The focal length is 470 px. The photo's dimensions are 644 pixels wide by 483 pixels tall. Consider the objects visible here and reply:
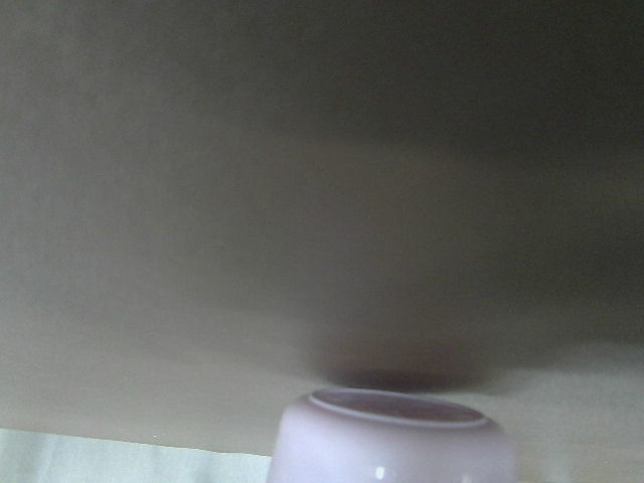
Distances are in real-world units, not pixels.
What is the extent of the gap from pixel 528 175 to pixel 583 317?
0.043 meters

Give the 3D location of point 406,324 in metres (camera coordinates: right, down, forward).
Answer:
(0.016, 0.015, 0.087)

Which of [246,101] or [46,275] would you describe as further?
[46,275]

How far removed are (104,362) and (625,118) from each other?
15.2 centimetres

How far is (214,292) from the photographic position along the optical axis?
0.264ft

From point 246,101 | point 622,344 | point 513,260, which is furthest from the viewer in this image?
point 622,344

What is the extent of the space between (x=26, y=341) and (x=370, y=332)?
9.9cm

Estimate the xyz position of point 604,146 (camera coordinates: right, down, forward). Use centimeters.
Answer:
(2.4, -0.8, 3.9)

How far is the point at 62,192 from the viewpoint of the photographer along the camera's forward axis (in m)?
0.054

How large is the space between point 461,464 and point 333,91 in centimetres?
7.6

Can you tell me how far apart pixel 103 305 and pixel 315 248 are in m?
0.053

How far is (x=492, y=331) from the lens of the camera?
86 millimetres

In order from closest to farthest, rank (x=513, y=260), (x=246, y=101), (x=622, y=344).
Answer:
(x=246, y=101)
(x=513, y=260)
(x=622, y=344)

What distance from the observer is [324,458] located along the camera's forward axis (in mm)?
89

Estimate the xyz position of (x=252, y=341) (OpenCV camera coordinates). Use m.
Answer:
(-0.016, 0.023, 0.108)

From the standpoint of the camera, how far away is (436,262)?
62 mm

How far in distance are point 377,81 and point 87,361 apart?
0.479ft

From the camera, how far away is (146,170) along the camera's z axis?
0.160 feet

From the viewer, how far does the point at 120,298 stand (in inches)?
3.45

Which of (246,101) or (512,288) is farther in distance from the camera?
(512,288)

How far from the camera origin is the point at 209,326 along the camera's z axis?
0.328ft

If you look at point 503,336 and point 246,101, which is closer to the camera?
point 246,101

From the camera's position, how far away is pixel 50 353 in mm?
142
